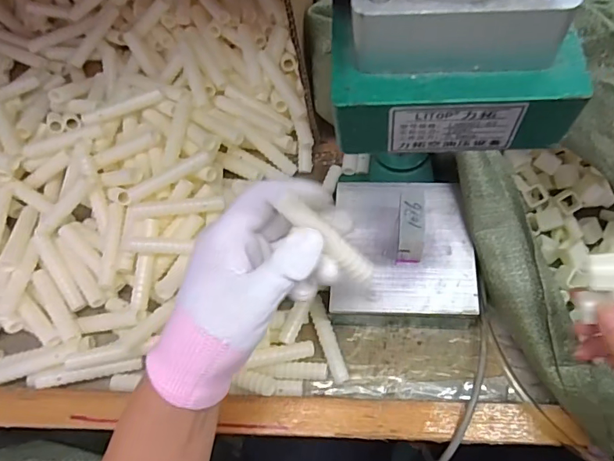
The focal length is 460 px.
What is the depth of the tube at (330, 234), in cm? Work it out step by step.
Edge pixels: (282, 196), (370, 279)
Actual size ≈ 7.3 cm
Size in the image = √((370 − 282)² + (279 − 196)²) = 121 px
Distance = focal length × actual size / size in the image = 460 × 7.3 / 121 = 27.8 cm
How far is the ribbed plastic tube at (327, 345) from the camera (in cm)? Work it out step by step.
Edge pixels: (313, 300), (343, 383)
Actual size ≈ 7.8 cm
Size in the image = √((343 − 313)² + (383 − 300)²) = 88 px
Distance = focal length × actual size / size in the image = 460 × 7.8 / 88 = 40.8 cm
